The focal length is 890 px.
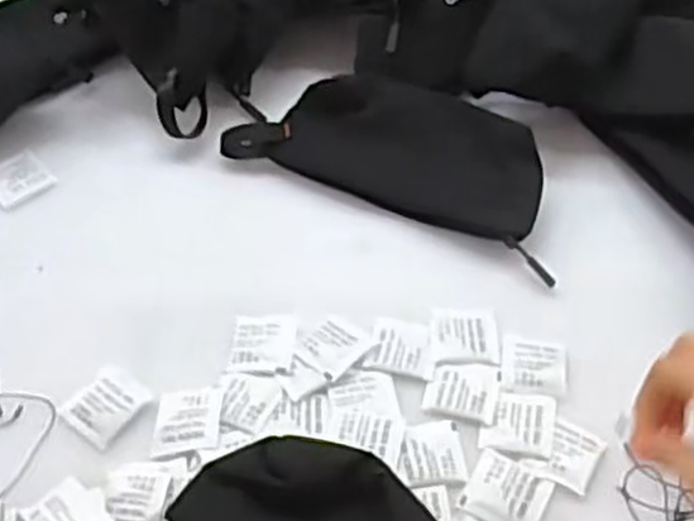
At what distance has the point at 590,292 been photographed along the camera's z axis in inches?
22.32

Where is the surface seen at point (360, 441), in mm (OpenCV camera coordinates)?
(8, 101, 499)

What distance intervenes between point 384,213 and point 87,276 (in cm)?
19.9

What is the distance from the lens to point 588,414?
0.511m

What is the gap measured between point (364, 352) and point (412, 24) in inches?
10.37

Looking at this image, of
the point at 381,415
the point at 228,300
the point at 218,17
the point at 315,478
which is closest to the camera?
the point at 315,478

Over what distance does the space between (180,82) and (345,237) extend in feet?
0.570

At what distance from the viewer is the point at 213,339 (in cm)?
55.6

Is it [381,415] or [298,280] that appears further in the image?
[298,280]

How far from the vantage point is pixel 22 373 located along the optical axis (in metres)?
0.546

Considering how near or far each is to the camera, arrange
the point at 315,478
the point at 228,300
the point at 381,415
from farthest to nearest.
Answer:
the point at 228,300
the point at 381,415
the point at 315,478

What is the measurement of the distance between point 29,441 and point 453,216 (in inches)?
11.59

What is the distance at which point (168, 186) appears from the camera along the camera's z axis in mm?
639

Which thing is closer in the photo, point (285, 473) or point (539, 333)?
point (285, 473)

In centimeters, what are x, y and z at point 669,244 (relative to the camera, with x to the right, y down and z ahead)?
(21.6, -1.1, 58.3)

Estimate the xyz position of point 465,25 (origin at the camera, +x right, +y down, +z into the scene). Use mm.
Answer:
(91, -180, 676)

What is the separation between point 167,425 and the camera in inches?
20.22

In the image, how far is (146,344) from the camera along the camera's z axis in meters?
0.557

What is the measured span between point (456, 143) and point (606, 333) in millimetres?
165

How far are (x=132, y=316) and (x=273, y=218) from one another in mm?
115

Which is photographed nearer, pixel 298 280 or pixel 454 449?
pixel 454 449

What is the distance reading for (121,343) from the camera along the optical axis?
1.832 ft

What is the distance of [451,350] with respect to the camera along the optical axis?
542mm
